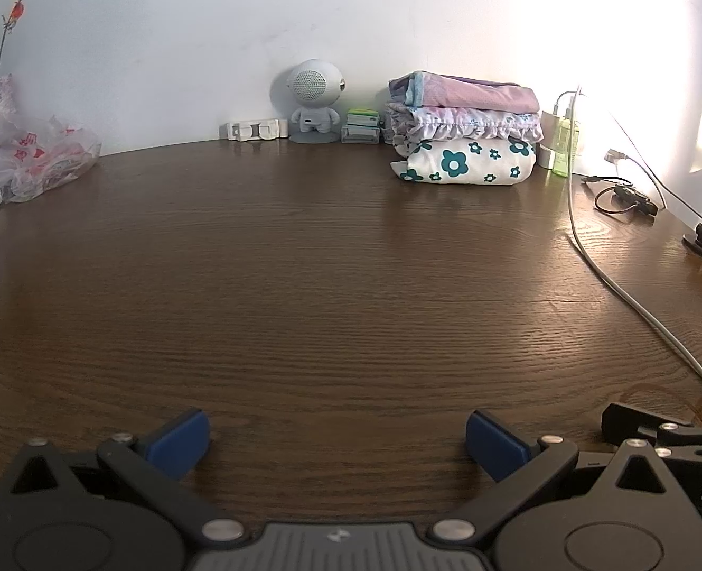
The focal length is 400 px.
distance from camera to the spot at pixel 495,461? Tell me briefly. Close to 0.115 metres.
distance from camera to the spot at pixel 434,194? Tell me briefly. Close to 0.389 metres.
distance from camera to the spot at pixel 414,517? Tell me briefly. Close to 0.121 metres.
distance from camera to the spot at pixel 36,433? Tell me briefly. Close to 0.134 metres.
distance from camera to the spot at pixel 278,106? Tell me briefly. Close to 0.618 metres.
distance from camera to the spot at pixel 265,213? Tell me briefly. Close to 0.338 metres.
